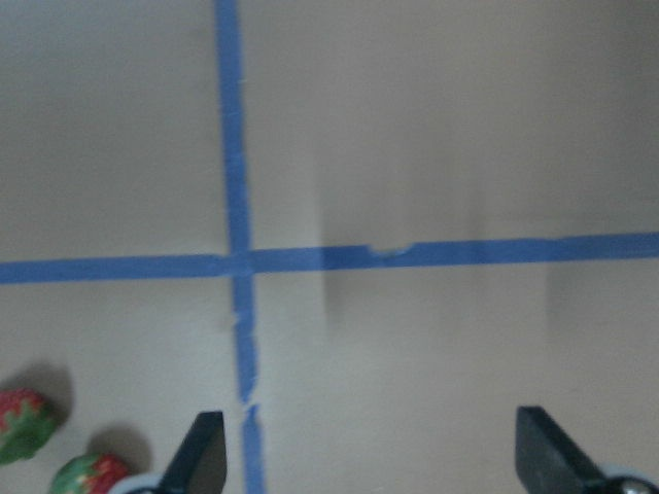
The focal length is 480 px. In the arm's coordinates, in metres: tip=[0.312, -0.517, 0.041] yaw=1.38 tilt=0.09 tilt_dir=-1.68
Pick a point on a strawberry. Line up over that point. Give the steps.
Strawberry: at (26, 414)
Going straight down, the gripper lands at: (370, 372)
Error right in the picture ≈ -0.147 m
Error up in the picture ≈ -0.015 m
Picture right, in the arm's axes = (cos(yaw), sin(yaw)) = (cos(1.38), sin(1.38)) = (0.190, 0.982)
Picture up, in the arm's axes = (-sin(yaw), cos(yaw)) = (-0.982, 0.190)
Move = error right * picture right + error up * picture up = -0.147 * (0.190, 0.982) + (-0.015) * (-0.982, 0.190) = (-0.013, -0.147) m
Target = tip + move = (0.312, -0.517) + (-0.013, -0.147) = (0.299, -0.664) m
Length of the move = sqrt((-0.013)^2 + (-0.147)^2) = 0.148 m
Lined up already (within 0.02 m)? 0.148 >= 0.02, so no
